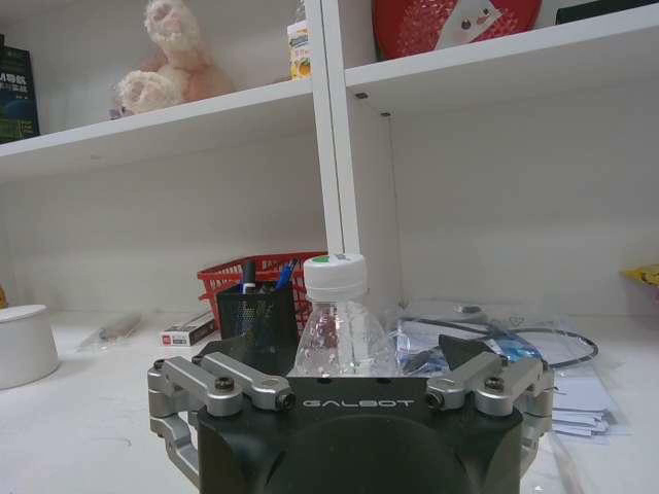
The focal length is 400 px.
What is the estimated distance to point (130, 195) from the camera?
2.819ft

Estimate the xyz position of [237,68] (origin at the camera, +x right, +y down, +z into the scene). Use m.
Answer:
(-0.162, -0.330, 0.728)

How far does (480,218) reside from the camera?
0.632 m

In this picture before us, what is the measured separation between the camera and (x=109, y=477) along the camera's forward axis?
330 millimetres

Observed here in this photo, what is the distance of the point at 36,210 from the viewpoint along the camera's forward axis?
96.7cm

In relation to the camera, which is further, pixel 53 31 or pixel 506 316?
pixel 53 31

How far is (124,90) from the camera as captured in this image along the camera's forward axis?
54.6 cm

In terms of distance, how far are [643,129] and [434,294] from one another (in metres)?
0.371

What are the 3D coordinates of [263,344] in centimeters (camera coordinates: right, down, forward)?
(-7.4, 11.1, 47.3)

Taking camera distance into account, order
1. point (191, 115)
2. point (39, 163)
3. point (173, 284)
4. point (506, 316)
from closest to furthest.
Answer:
point (191, 115) → point (506, 316) → point (39, 163) → point (173, 284)

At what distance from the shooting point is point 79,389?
51.1cm

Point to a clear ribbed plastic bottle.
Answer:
(336, 326)

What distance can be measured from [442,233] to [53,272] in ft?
3.039

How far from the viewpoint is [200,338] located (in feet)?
2.156

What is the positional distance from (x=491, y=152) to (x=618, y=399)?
37.6cm

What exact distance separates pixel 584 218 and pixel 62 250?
108.0 cm

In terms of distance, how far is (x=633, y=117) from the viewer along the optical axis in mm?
544

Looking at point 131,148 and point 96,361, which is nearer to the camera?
point 96,361
